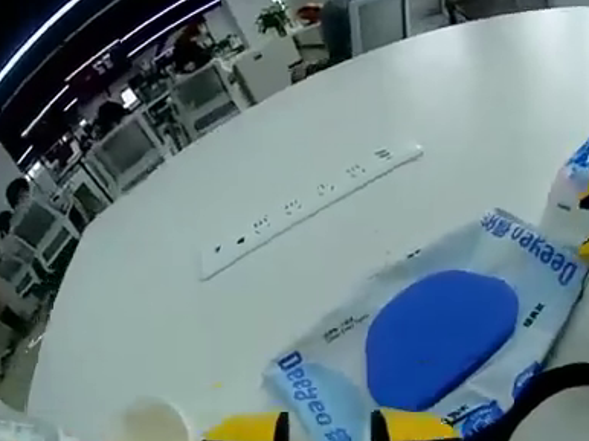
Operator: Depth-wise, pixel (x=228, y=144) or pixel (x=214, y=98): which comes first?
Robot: Pixel (x=228, y=144)
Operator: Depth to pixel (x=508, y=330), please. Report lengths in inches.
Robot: ~5.9in
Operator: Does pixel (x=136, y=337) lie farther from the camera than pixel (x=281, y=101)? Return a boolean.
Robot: False
